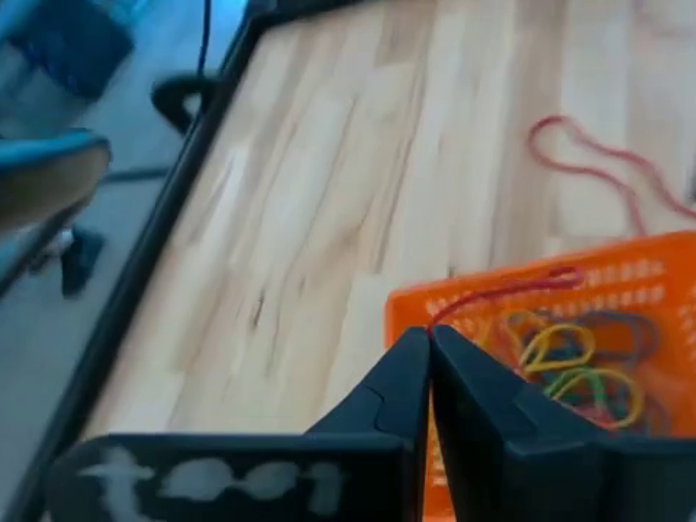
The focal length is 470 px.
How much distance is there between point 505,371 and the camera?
0.078 meters

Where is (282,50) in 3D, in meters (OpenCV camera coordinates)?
(-0.074, -0.242, 0.549)

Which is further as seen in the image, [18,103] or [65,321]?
[18,103]

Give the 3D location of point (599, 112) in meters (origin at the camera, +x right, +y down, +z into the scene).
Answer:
(0.172, -0.102, 0.305)

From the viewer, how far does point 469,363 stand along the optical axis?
82 millimetres

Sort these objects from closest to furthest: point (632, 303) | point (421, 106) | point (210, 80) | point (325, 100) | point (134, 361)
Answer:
point (632, 303) → point (421, 106) → point (134, 361) → point (325, 100) → point (210, 80)

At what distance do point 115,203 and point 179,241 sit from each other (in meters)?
2.238

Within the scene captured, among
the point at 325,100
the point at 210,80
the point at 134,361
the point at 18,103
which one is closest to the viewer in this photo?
the point at 134,361

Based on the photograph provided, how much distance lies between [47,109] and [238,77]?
3365mm

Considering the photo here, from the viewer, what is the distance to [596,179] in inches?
11.19

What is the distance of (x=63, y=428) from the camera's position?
403 mm

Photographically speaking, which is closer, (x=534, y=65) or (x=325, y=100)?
(x=534, y=65)

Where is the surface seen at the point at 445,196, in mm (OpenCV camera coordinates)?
(72, -47, 338)

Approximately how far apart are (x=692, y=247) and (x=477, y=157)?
0.173 metres

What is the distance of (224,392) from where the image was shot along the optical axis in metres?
0.354

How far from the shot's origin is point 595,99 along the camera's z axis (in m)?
0.312

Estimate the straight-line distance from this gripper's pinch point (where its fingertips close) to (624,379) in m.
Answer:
0.158

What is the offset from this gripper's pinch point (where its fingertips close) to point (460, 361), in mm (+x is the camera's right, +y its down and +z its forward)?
(0, -2, -25)

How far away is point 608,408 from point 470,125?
23.0cm

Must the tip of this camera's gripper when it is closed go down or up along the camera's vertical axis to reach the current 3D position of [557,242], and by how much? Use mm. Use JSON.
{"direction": "up", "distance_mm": 31}

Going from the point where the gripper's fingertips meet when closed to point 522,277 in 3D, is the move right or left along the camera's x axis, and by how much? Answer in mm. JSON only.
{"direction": "right", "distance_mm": 67}

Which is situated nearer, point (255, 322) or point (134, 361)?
point (255, 322)

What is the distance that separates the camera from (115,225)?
7.725 ft

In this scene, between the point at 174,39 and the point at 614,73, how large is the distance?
3.315 meters

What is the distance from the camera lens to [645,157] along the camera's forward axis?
0.275 m

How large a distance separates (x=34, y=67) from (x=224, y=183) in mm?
3495

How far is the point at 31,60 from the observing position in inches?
121.35
